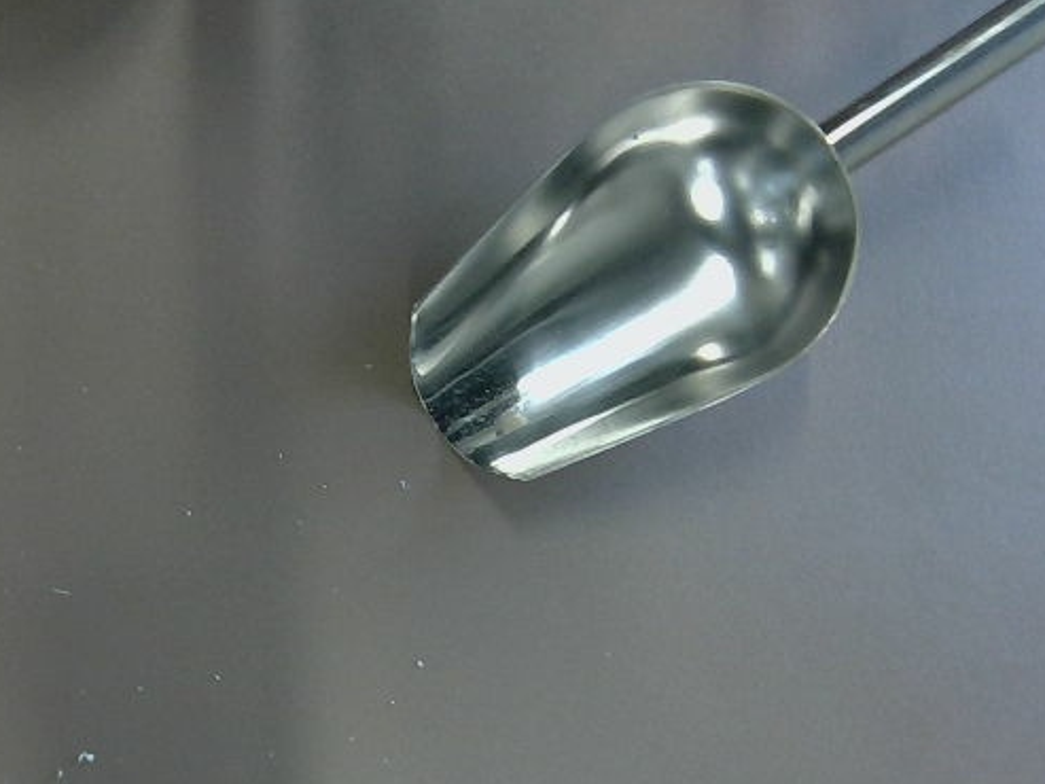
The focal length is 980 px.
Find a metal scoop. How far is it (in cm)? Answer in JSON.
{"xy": [672, 265], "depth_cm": 32.0}
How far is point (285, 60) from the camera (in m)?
0.351
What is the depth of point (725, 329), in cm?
31.9
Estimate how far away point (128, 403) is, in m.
0.345
